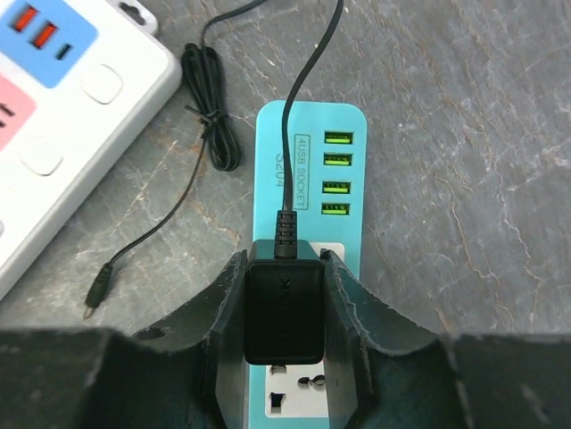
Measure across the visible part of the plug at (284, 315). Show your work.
Actual span ≈ 3.3 cm
Edges: (284, 259), (284, 364)
Apparent span = 364 - 259 = 105 px
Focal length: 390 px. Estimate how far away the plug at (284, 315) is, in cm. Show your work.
Depth = focal length * actual span / apparent span = 390 * 3.3 / 105 = 12.3 cm
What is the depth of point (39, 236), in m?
0.18
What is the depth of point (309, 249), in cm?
14.2
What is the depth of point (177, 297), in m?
0.21
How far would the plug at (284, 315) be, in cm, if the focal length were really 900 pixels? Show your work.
Depth = focal length * actual span / apparent span = 900 * 3.3 / 105 = 28.3 cm
